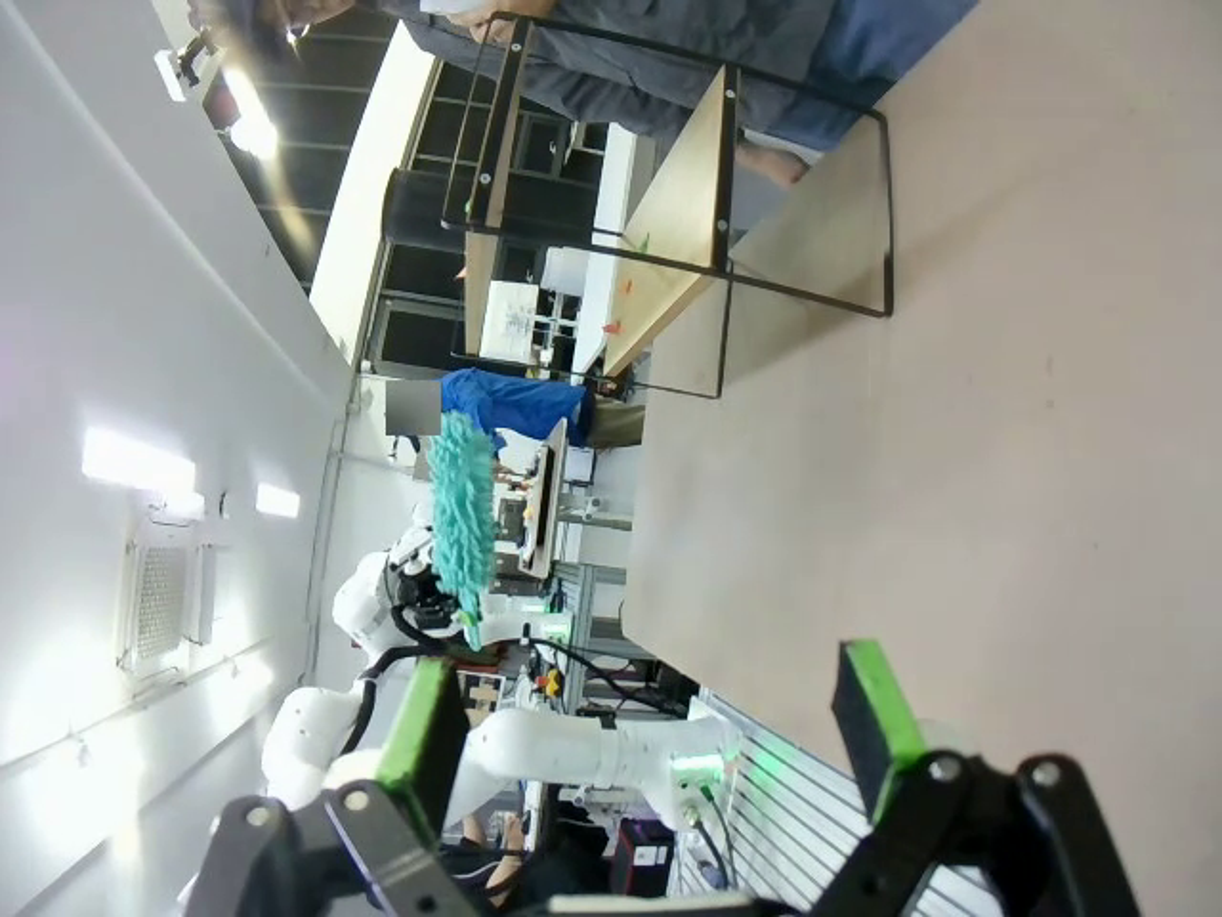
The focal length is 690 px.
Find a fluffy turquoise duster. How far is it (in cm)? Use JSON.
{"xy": [461, 457], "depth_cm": 87.6}
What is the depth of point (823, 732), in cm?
53.3
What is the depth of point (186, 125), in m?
2.230
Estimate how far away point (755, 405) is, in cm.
79.0
